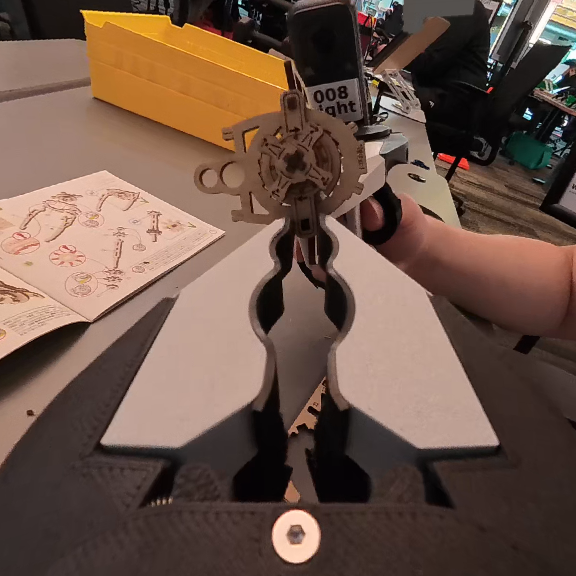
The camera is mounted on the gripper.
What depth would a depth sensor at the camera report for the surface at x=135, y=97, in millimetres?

527 mm

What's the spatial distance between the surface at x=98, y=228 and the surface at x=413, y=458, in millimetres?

322 mm

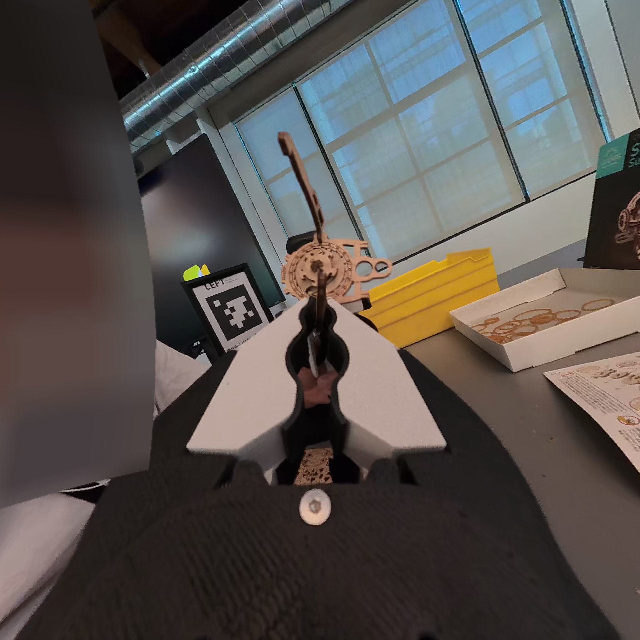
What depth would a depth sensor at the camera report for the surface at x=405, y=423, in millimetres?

70 mm

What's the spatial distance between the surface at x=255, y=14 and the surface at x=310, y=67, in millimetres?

827 mm

